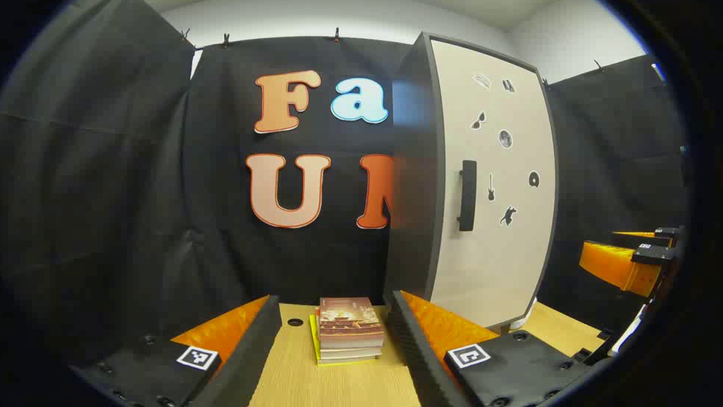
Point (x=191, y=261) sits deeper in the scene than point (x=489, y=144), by 29 cm.
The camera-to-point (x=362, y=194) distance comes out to 93 cm.
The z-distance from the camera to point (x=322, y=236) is 93 cm.
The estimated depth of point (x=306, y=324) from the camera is 77 cm.
